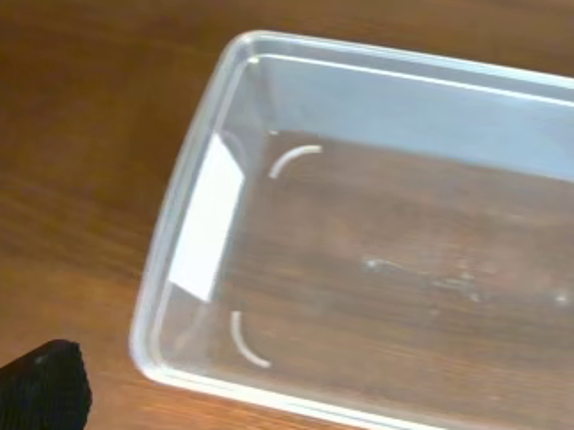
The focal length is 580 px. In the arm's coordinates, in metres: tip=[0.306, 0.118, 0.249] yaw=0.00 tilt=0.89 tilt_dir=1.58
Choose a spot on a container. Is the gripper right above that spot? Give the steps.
Container: at (445, 219)
Spot straight below the gripper: (363, 414)
Error right in the image ≈ 0.053 m
Error up in the image ≈ 0.119 m
Image right, in the arm's axes = (cos(yaw), sin(yaw)) = (cos(0.00), sin(0.00)) = (1.000, 0.000)
Image up, in the arm's axes = (-sin(yaw), cos(yaw)) = (0.000, 1.000)
Move = error right * image right + error up * image up = 0.053 * (1.000, 0.000) + 0.119 * (0.000, 1.000) = (0.053, 0.119) m
Target = tip + move = (0.306, 0.118) + (0.053, 0.119) = (0.359, 0.237) m
Length of the move = sqrt(0.053^2 + 0.119^2) = 0.130 m
Lined up (within 0.02 m)? 0.130 >= 0.02, so no
